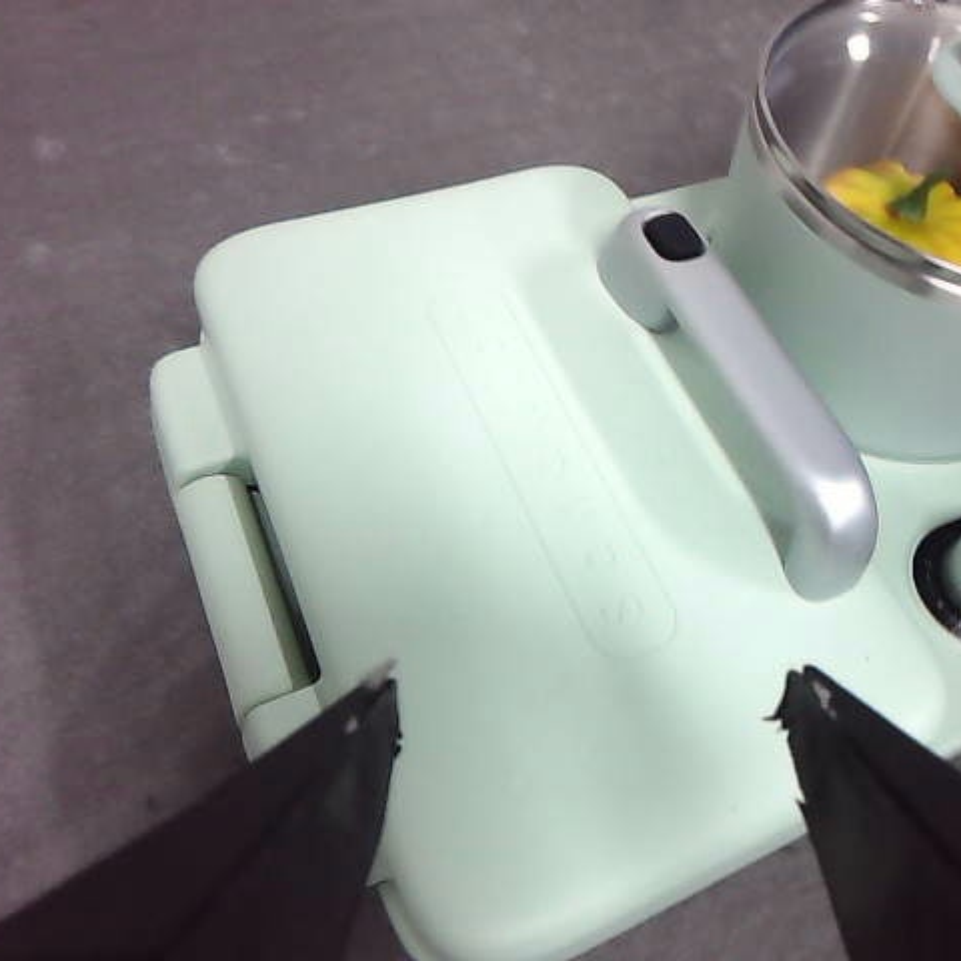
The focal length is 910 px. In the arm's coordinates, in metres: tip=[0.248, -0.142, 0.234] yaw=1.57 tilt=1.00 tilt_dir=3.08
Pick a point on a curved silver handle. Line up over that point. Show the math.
Curved silver handle: at (759, 421)
Going straight down, the gripper lands at: (551, 904)
Gap right in the image ~ 0.054 m
Gap up in the image ~ 0.121 m
Image right, in the arm's axes = (cos(yaw), sin(yaw)) = (cos(1.57), sin(1.57)) = (0.001, 1.000)
Image up, in the arm's axes = (-sin(yaw), cos(yaw)) = (-1.000, 0.001)
Move = gap right * image right + gap up * image up = 0.054 * (0.001, 1.000) + 0.121 * (-1.000, 0.001) = (-0.121, 0.054) m
Target = tip + move = (0.248, -0.142) + (-0.121, 0.054) = (0.127, -0.088) m
Length of the move = sqrt((-0.121)**2 + 0.054**2) = 0.133 m
Lined up before the move (within 0.02 m)? 0.133 >= 0.02, so no
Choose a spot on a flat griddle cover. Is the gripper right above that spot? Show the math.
Flat griddle cover: at (483, 503)
Going straight down, the gripper lands at: (551, 904)
Gap right in the image ~ -0.024 m
Gap up in the image ~ 0.110 m
Image right, in the arm's axes = (cos(yaw), sin(yaw)) = (cos(1.57), sin(1.57)) = (0.001, 1.000)
Image up, in the arm's axes = (-sin(yaw), cos(yaw)) = (-1.000, 0.001)
Move = gap right * image right + gap up * image up = -0.024 * (0.001, 1.000) + 0.110 * (-1.000, 0.001) = (-0.110, -0.024) m
Target = tip + move = (0.248, -0.142) + (-0.110, -0.024) = (0.138, -0.166) m
Length of the move = sqrt((-0.110)**2 + (-0.024)**2) = 0.113 m
Lined up (within 0.02 m)? 0.113 >= 0.02, so no
